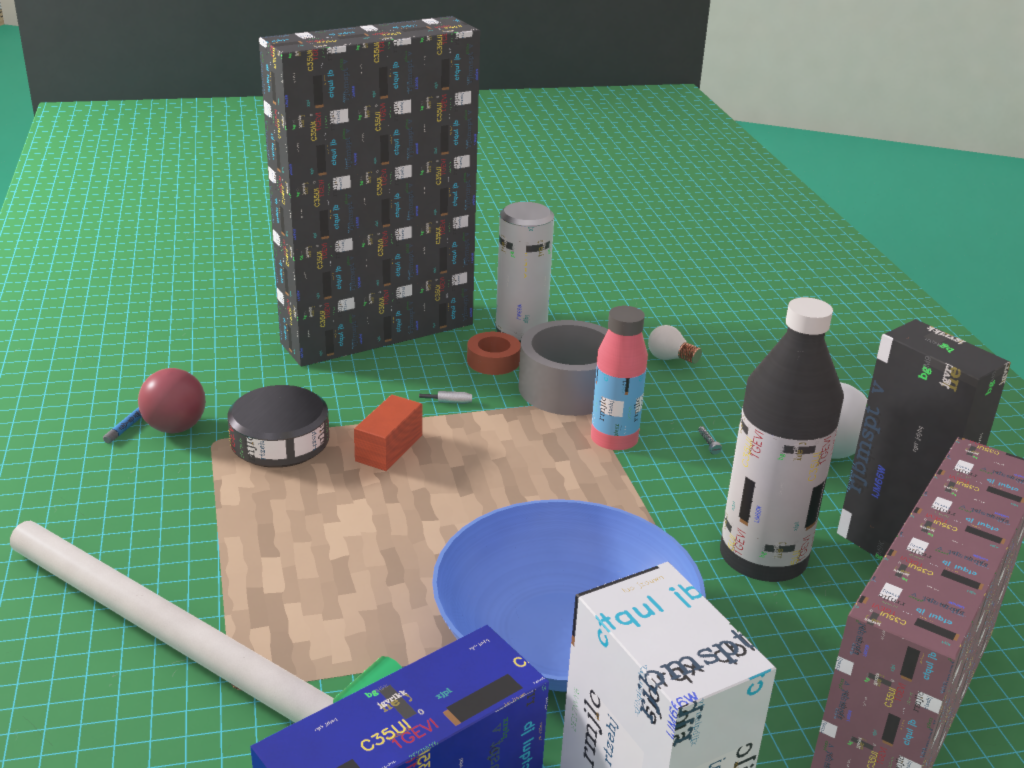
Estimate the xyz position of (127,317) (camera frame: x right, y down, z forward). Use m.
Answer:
(-0.394, -0.068, 1.223)

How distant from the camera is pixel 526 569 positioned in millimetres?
891

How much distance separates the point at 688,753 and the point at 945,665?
0.149 meters

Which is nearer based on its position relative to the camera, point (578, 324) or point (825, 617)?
point (825, 617)

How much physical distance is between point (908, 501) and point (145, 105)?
1326 mm

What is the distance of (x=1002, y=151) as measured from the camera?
12.417 feet

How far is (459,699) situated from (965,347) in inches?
17.64

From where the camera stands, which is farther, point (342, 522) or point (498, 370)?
point (498, 370)

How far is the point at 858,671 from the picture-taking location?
66.6cm

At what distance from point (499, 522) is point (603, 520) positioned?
0.079 meters

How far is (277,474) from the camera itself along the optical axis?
1.000 metres

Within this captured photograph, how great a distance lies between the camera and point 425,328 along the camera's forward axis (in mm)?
1208

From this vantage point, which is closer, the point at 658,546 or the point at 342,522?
the point at 658,546

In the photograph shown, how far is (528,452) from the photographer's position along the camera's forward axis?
3.421ft

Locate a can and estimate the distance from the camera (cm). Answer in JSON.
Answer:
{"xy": [523, 267], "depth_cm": 116.3}

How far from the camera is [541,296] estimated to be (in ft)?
3.893

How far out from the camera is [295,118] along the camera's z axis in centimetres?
102.8

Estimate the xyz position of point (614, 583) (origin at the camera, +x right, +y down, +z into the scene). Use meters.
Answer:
(0.056, 0.109, 0.653)
